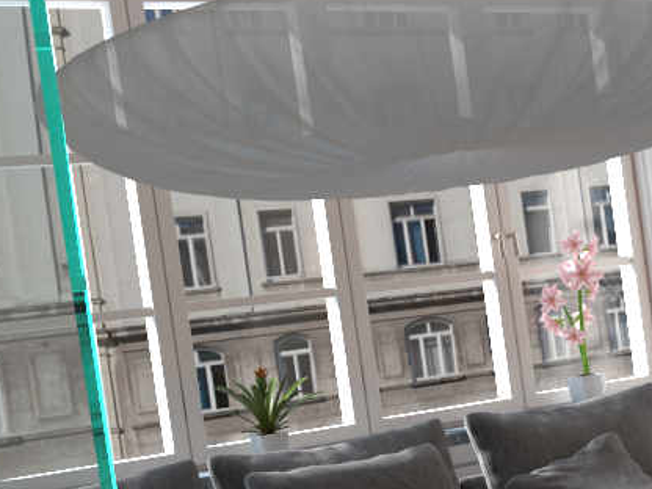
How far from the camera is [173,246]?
4.85 meters

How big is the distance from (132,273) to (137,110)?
53763 millimetres

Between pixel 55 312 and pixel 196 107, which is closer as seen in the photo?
pixel 55 312

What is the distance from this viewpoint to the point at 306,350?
5449 cm

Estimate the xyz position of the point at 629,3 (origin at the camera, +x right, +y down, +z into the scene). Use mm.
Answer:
(432, -342, 1987)

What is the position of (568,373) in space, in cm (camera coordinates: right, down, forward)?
(937, 498, 5307)

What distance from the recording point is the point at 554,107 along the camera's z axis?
2.18 m

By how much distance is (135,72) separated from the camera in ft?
7.06

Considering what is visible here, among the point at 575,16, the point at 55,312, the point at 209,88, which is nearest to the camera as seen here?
the point at 55,312

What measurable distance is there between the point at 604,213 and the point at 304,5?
174ft

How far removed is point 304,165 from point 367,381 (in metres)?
2.79

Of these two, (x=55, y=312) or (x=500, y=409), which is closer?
(x=55, y=312)

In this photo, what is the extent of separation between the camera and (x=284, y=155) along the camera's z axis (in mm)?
2339

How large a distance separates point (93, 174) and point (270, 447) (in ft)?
171

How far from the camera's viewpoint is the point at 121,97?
87.0 inches

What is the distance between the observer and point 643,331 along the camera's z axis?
566 cm

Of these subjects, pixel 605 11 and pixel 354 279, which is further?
pixel 354 279

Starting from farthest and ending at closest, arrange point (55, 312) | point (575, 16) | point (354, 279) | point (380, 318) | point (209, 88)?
point (380, 318) → point (354, 279) → point (209, 88) → point (575, 16) → point (55, 312)

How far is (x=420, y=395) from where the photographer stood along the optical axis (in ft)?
176

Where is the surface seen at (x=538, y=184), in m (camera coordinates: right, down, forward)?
(8.30, -2.38, 54.26)

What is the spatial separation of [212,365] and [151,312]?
5036 cm

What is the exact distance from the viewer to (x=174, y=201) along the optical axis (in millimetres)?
55671

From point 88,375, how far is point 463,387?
5330cm
